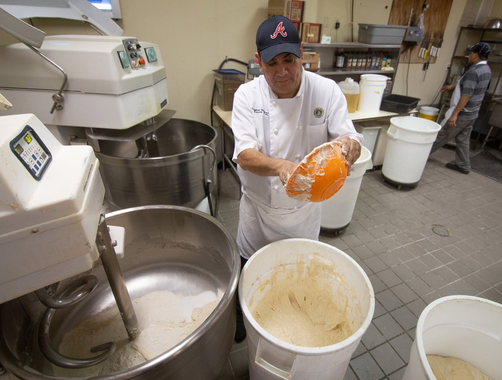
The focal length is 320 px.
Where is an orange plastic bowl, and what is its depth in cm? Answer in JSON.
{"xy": [318, 174], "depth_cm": 121.1}
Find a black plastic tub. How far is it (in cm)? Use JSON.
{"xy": [398, 103], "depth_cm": 320.7}
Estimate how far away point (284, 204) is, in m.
1.61
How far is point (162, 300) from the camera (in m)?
1.60
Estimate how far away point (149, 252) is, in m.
1.73
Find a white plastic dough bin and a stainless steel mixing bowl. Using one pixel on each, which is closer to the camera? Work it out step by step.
White plastic dough bin: pixel (345, 197), depth ~ 240.6 cm
Stainless steel mixing bowl: pixel (160, 168), depth ~ 193.0 cm
Compare the depths: 193.0 < 240.6
Answer: stainless steel mixing bowl
